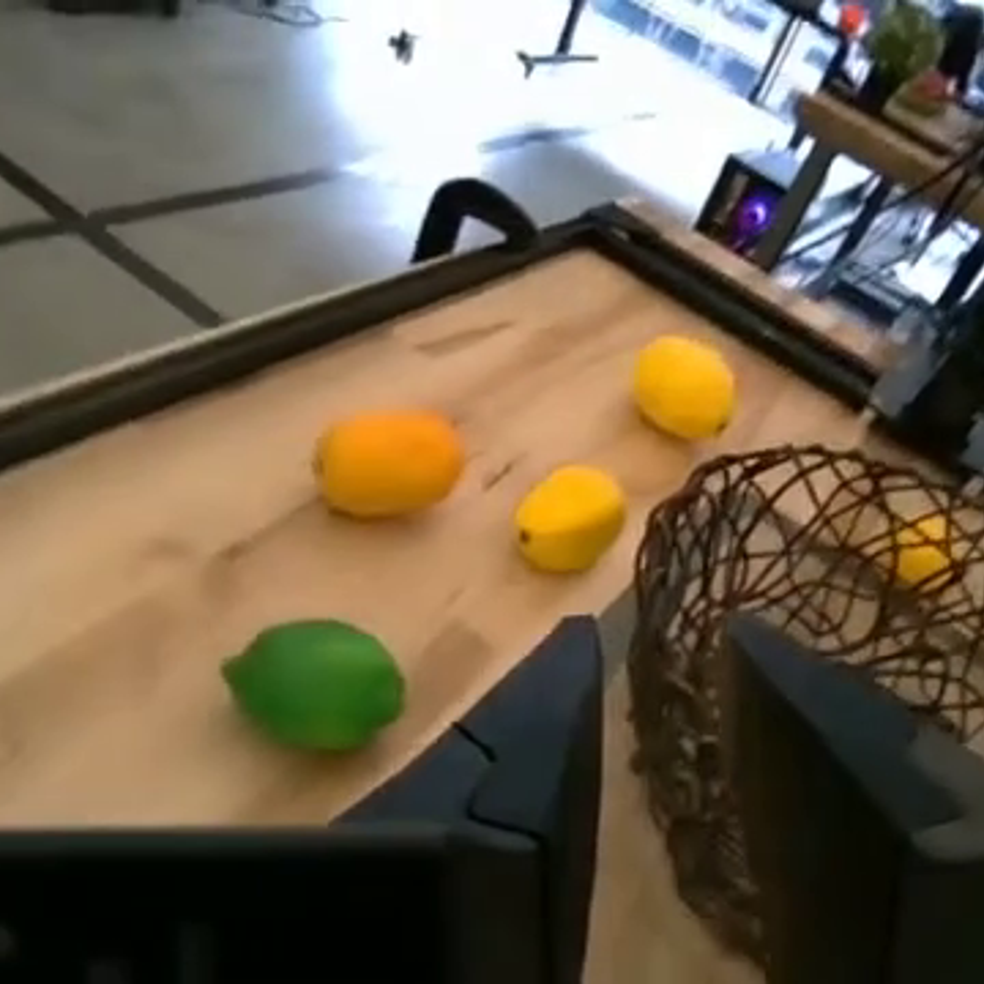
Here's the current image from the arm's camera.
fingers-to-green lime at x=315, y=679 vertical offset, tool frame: down 12.3 cm
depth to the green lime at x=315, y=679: 33.6 cm
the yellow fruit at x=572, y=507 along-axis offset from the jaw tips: 35.3 cm
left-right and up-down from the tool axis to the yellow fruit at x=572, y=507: left 1.4 cm; down 11.1 cm
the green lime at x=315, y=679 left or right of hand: left
